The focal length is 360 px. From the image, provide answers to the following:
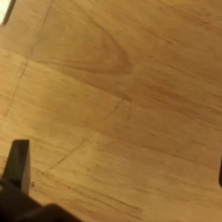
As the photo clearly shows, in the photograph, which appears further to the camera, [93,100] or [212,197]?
[212,197]

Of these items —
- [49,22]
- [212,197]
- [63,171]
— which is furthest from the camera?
[212,197]

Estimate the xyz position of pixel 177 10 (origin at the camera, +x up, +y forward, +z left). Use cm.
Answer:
(7.0, 25.8, -4.5)

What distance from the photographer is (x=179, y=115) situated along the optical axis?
0.280 m

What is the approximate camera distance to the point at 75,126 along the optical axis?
26.9 centimetres

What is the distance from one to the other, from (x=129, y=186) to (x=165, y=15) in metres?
0.133

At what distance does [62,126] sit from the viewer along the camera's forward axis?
0.267m

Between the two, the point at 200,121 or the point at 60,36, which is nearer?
the point at 60,36

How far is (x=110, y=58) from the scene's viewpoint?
0.259 m

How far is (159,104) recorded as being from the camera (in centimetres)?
27.5

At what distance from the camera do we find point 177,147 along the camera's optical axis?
288 millimetres

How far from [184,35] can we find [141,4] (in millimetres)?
38

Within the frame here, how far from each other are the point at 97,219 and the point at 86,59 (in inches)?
5.17

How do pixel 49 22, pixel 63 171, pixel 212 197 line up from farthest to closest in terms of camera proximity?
pixel 212 197, pixel 63 171, pixel 49 22

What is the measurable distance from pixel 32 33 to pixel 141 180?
0.142 metres

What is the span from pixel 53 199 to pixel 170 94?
0.397 feet

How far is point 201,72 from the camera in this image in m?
0.274

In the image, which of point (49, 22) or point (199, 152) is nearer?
point (49, 22)

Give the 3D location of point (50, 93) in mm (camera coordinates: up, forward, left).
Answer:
(13, 259, 44)

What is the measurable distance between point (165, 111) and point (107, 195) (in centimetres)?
8.1

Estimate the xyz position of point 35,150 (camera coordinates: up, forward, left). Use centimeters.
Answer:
(-3.1, 26.9, 5.8)

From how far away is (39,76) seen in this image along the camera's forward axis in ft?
0.833

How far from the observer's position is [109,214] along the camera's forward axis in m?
0.295
